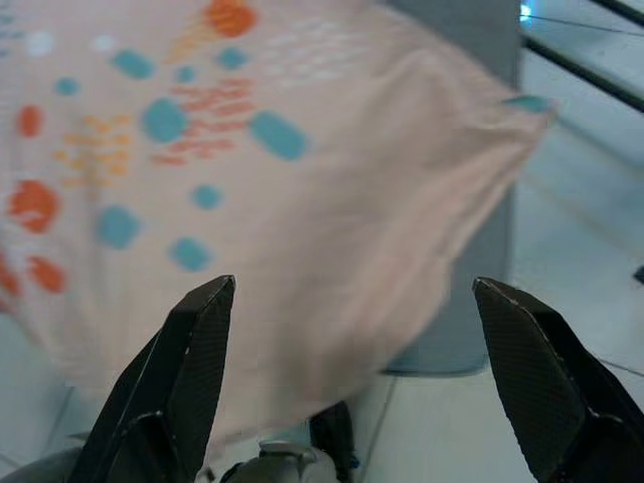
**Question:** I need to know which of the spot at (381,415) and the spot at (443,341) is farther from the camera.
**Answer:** spot at (381,415)

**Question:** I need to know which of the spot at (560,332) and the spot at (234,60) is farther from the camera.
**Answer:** spot at (234,60)

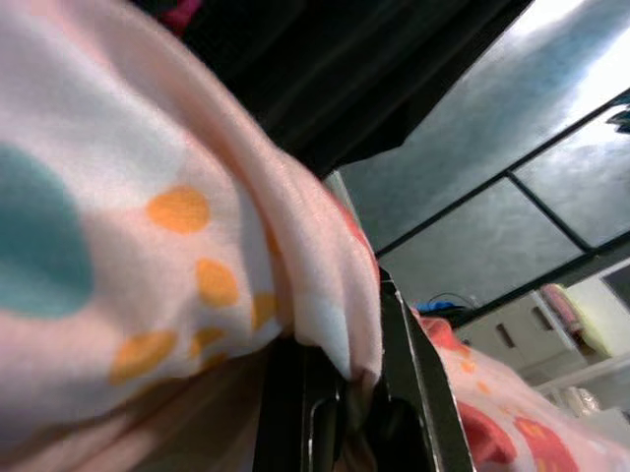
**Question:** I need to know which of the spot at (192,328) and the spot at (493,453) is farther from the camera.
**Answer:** spot at (493,453)

